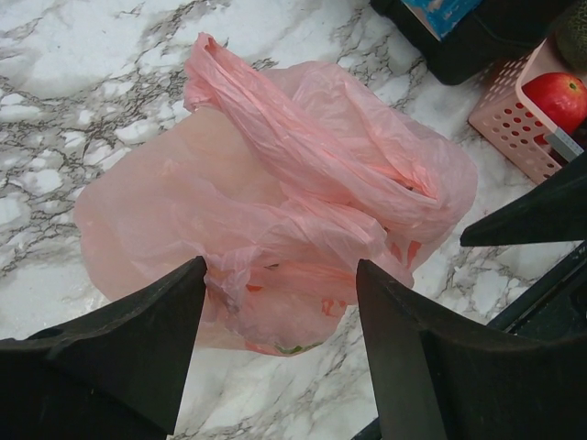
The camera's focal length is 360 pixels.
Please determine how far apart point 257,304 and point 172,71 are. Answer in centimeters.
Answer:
approximately 29.3 centimeters
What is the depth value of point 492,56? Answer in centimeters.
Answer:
approximately 35.8 centimeters
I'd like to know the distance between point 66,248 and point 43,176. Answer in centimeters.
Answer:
approximately 6.9 centimeters
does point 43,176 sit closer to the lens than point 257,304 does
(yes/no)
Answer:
no
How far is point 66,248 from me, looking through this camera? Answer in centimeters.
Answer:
approximately 31.5 centimeters
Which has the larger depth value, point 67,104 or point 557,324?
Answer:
point 557,324
